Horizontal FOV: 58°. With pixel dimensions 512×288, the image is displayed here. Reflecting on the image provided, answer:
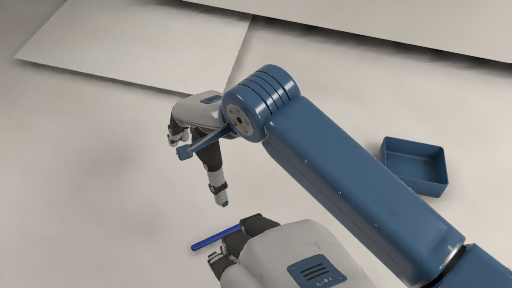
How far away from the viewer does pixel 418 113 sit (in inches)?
48.44

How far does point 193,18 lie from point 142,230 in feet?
2.39

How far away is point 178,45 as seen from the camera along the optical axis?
129.4 cm

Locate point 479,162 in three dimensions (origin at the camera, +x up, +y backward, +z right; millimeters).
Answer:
(-45, -1128, 544)

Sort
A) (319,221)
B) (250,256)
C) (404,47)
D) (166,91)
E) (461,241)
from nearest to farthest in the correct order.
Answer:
(250,256)
(461,241)
(319,221)
(166,91)
(404,47)

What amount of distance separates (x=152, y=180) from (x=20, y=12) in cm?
76.4

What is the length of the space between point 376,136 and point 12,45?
1.00 metres

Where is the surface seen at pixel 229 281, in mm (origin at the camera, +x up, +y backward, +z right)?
(-114, -383, -22)

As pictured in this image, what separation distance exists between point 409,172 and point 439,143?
0.15 m

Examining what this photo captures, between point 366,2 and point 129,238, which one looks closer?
point 129,238

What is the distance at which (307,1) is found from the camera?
1293 millimetres

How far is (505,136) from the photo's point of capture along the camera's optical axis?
1201 millimetres

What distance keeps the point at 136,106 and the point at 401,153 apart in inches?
25.89

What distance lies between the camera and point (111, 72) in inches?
46.81

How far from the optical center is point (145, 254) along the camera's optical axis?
34.55 inches

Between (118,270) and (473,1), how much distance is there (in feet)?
3.53

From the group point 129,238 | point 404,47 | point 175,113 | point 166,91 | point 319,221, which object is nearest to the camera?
point 175,113

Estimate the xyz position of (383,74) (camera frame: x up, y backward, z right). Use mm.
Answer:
(200, -1332, 367)

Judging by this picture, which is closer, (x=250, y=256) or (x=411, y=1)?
(x=250, y=256)

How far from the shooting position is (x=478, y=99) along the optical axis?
4.250 ft

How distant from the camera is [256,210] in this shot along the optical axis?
0.97 metres

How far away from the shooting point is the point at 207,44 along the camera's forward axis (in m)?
1.31

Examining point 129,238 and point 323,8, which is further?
point 323,8
